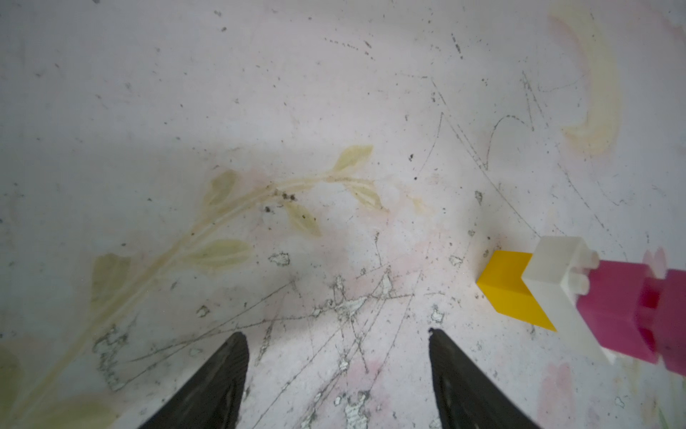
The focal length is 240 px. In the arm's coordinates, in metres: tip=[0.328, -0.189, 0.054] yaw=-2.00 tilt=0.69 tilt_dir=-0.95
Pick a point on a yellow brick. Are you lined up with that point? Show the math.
Yellow brick: at (501, 285)
Spot straight below the gripper: (312, 316)
Error right in the image ≈ 0.122 m
Error up in the image ≈ 0.011 m
Image right, in the arm's axes = (cos(yaw), sin(yaw)) = (cos(-2.00), sin(-2.00)) = (-0.416, -0.909)
Image up, in the arm's axes = (-sin(yaw), cos(yaw)) = (0.909, -0.416)
Move = error right × image right + error up × image up = 0.122 × (-0.416, -0.909) + 0.011 × (0.909, -0.416) = (-0.041, -0.115) m
New position = tip + move = (0.328, -0.189) + (-0.041, -0.115) = (0.287, -0.304) m
Distance to move = √((-0.041)² + (-0.115)²) = 0.122 m
Lined up (within 0.02 m)? 0.122 ≥ 0.02, so no
